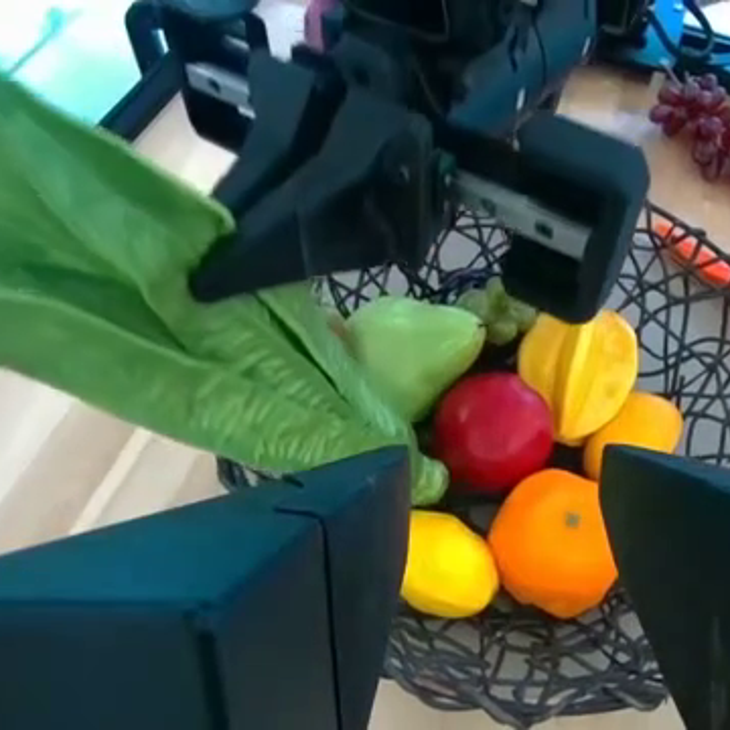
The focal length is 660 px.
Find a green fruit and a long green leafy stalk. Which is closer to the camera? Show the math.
Green fruit: at (420, 337), depth ≈ 37.7 cm
Long green leafy stalk: at (55, 234), depth ≈ 17.5 cm
Comparison: 17.5 < 37.7
Closer to the camera: long green leafy stalk
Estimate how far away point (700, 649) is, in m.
0.081
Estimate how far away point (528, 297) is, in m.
0.231
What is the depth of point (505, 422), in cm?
36.1
